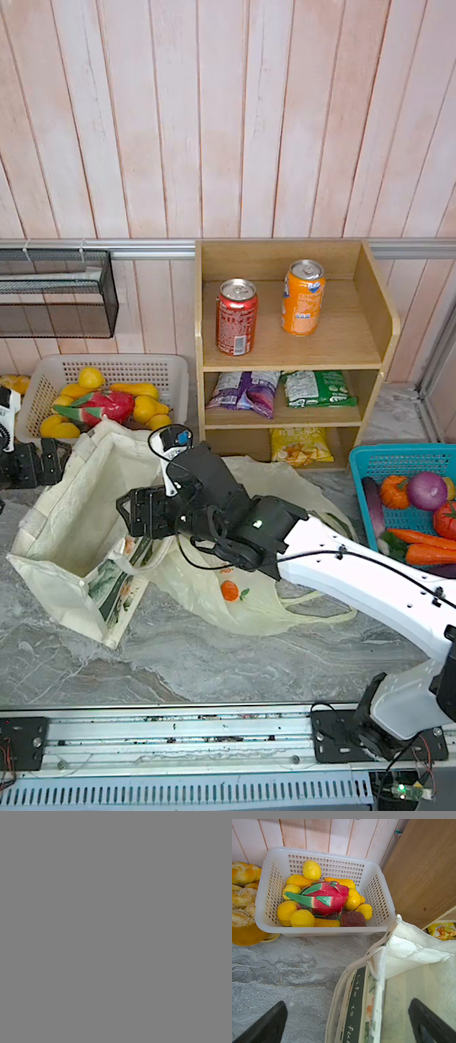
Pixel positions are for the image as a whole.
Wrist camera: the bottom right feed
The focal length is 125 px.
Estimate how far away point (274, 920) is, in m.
0.322
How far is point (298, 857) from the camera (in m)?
0.388
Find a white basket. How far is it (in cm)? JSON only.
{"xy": [323, 931], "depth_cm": 28.7}
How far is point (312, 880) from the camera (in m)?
0.404
